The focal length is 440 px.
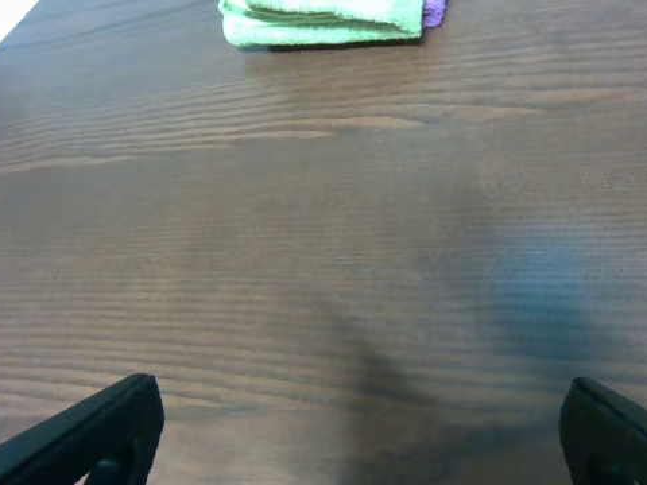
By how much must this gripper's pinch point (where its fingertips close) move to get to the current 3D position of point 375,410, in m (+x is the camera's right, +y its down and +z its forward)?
(0.016, 0.040, 0.095)

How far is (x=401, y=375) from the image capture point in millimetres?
195

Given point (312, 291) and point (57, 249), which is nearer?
point (312, 291)

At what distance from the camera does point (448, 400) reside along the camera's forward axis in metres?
0.183

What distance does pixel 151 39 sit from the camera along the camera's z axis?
0.459 meters

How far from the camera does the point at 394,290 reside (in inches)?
8.65

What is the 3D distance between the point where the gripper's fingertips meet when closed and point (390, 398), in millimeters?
105

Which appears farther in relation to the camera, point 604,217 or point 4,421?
point 4,421

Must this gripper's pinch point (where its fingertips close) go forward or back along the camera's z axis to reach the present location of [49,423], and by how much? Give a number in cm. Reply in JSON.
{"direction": "back", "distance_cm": 2.2}

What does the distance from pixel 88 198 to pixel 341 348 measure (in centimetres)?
23.5

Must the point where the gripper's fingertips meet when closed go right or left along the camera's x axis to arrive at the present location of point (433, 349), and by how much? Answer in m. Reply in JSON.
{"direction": "right", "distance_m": 0.044}

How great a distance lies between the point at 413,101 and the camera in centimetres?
29.6

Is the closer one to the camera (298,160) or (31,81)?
(298,160)

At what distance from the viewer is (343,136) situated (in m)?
0.296

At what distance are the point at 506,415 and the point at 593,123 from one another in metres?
0.178

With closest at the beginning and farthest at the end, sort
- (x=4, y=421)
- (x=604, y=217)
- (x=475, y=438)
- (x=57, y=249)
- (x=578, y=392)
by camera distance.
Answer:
(x=578, y=392) < (x=475, y=438) < (x=604, y=217) < (x=4, y=421) < (x=57, y=249)

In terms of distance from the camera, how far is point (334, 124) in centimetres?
30.4

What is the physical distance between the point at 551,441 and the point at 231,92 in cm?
32.6

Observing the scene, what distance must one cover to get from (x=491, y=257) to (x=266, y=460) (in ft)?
0.464

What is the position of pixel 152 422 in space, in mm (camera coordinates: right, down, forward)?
(-36, 39, 97)

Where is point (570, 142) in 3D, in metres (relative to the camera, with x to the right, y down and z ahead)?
(0.142, -0.058, 0.240)

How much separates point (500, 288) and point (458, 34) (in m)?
0.220

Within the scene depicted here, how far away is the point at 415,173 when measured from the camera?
259 mm

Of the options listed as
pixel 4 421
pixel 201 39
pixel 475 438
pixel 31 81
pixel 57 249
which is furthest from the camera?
pixel 31 81

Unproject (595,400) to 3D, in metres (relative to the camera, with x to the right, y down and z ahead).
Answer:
(0.052, 0.030, 0.079)

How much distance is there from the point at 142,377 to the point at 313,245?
0.533ft

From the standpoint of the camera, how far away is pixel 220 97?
1.190 feet
